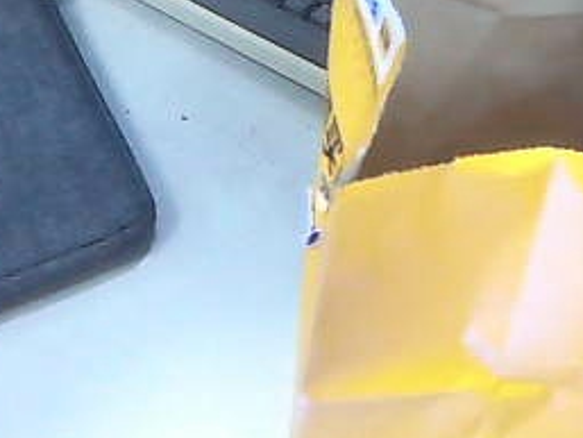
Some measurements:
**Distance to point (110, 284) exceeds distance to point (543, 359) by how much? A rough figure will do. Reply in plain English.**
Compared with point (543, 359), point (110, 284) is farther from the lens by 0.29 m.

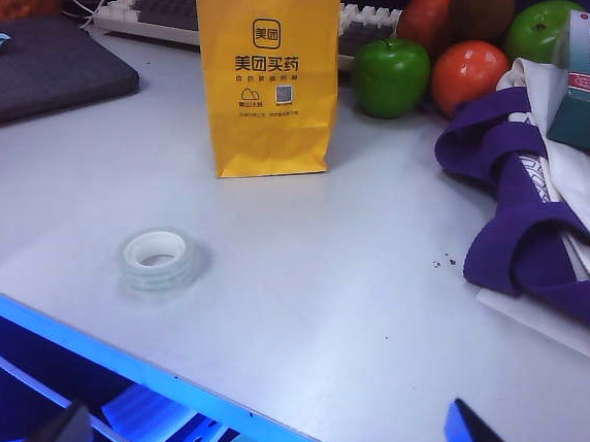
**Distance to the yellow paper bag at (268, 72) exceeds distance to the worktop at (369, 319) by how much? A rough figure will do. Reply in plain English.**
Compared with the worktop at (369, 319), the yellow paper bag at (268, 72) is farther from the lens by 0.07 m.

